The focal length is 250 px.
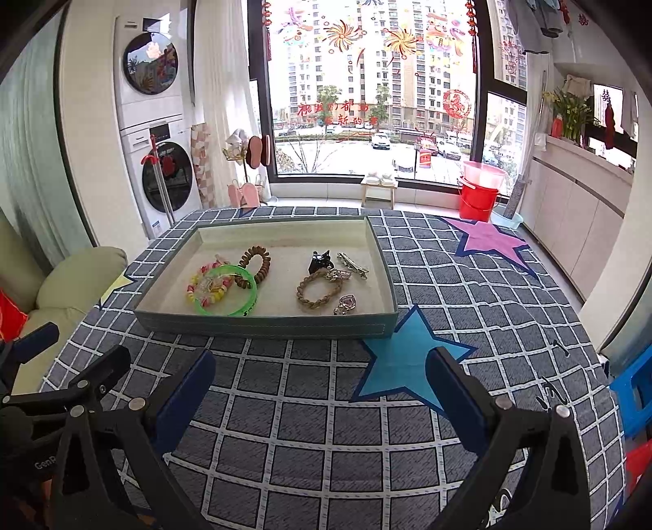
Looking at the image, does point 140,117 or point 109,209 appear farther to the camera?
point 140,117

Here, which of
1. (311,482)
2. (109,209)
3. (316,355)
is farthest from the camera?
(109,209)

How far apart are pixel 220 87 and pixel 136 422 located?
85.34 inches

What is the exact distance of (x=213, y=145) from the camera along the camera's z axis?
1.63 meters

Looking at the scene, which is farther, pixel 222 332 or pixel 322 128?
pixel 322 128

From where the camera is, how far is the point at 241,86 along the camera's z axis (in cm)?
146.0

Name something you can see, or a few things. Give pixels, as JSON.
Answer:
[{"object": "window", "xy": [338, 112]}]

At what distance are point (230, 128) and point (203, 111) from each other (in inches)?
11.39

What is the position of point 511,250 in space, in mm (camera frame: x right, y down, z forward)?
(353, -52, 360)

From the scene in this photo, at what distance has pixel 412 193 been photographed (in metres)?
1.87

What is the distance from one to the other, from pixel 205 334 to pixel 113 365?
140 mm

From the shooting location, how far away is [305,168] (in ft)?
6.56

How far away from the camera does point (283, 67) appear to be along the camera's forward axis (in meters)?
1.44

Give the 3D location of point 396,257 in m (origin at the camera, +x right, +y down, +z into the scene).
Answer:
(0.111, -0.029, 0.347)

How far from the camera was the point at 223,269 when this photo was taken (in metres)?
0.30

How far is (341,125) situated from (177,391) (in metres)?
2.09

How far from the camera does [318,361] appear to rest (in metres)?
0.22

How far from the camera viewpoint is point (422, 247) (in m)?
0.37
